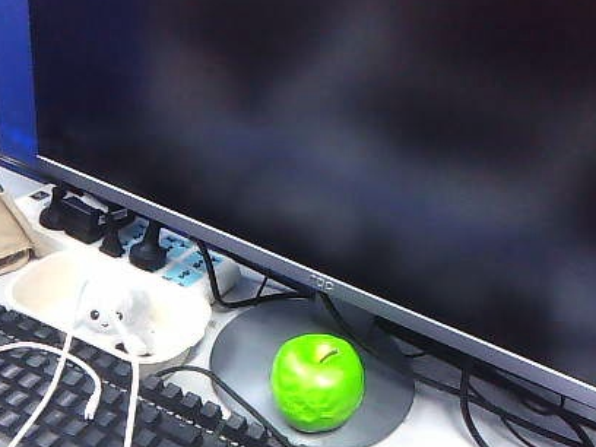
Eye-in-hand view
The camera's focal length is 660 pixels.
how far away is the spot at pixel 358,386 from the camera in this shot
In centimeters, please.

Around 54.3 cm.

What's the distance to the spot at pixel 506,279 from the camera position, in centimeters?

Around 46.4 cm.

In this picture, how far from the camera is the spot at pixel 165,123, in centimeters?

Around 54.6 cm.

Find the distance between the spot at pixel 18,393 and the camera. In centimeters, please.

Around 52.5 cm.

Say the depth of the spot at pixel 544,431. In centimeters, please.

Around 58.7 cm.

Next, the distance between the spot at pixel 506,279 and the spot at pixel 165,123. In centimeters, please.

Around 29.2 cm.

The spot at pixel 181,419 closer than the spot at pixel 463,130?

Nope.

